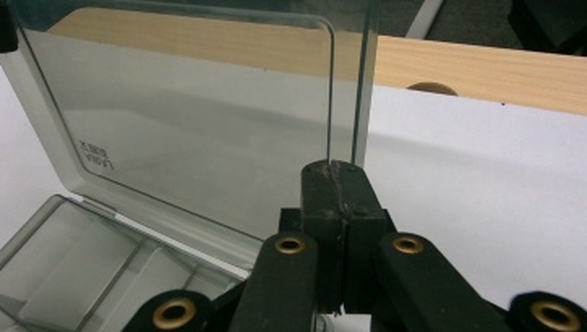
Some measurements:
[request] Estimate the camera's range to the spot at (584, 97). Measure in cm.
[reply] 26.9
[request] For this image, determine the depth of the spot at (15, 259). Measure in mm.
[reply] 216
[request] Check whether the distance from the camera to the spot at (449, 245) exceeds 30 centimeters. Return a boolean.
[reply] false
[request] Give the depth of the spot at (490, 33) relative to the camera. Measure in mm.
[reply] 1273
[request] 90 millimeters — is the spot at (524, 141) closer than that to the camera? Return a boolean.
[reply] false
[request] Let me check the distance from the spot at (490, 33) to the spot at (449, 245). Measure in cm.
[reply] 135.5
